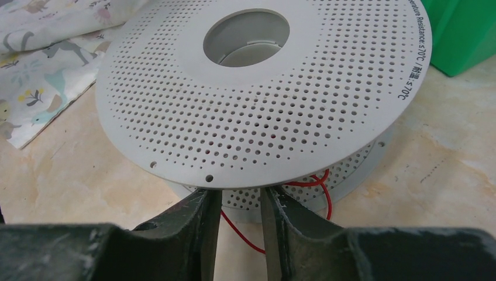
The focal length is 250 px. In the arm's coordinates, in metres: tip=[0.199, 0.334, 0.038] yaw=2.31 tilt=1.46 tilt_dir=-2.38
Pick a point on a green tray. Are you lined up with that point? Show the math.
Green tray: at (462, 19)
Spot straight below the gripper: (241, 177)
Gap right in the picture ~ 0.143 m
Gap up in the picture ~ 0.081 m
Picture right, in the arm's axes = (cos(yaw), sin(yaw)) = (cos(2.31), sin(2.31)) = (-0.674, 0.739)
Picture up, in the arm's axes = (-sin(yaw), cos(yaw)) = (-0.739, -0.674)
Move = gap right * picture right + gap up * picture up = 0.143 * (-0.674, 0.739) + 0.081 * (-0.739, -0.674) = (-0.156, 0.051) m
Target = tip + move = (0.199, 0.334) + (-0.156, 0.051) = (0.043, 0.385) m
Distance to move = sqrt((-0.156)**2 + 0.051**2) = 0.164 m
Lined up (within 0.02 m)? 0.164 >= 0.02, so no
